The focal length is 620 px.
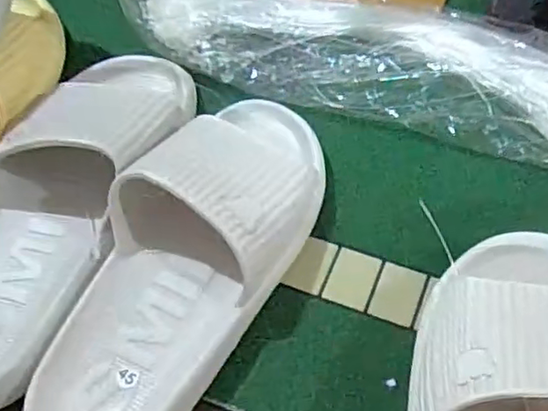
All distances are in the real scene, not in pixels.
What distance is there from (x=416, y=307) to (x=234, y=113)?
18.8cm

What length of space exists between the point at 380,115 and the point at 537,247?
15.7 cm

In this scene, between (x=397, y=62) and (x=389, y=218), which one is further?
(x=397, y=62)

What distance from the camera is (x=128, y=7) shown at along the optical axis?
47.0cm

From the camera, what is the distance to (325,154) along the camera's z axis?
0.45m

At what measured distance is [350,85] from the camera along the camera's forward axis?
48.1cm

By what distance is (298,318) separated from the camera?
391 mm

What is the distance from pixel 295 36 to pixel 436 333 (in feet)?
0.89

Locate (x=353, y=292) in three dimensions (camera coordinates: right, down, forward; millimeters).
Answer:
(51, 56, 398)

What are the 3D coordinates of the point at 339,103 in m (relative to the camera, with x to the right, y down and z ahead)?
(0.050, -0.078, 0.474)

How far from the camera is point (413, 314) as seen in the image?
1.257 ft

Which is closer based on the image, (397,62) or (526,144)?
(526,144)

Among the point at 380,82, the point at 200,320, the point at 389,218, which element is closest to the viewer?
the point at 200,320

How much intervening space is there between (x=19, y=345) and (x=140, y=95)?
182mm

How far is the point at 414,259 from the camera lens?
15.96 inches

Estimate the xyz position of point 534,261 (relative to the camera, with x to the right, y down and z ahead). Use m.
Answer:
(0.159, 0.034, 0.364)

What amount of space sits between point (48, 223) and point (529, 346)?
1.017 ft

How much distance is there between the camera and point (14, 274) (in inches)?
16.13

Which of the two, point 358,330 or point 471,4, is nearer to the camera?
point 358,330

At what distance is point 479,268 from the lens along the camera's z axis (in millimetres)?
364

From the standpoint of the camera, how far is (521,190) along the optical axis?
1.379 ft

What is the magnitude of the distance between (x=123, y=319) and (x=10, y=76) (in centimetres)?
20.5

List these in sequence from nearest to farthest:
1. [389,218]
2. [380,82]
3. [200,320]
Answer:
[200,320], [389,218], [380,82]
